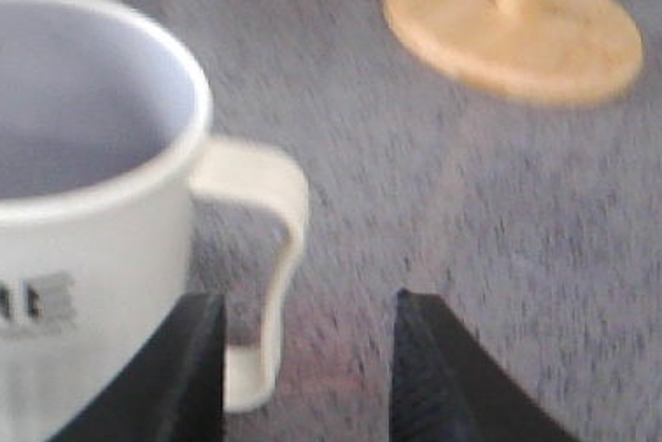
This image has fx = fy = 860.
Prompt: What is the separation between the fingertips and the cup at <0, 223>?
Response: About 72 mm straight-line.

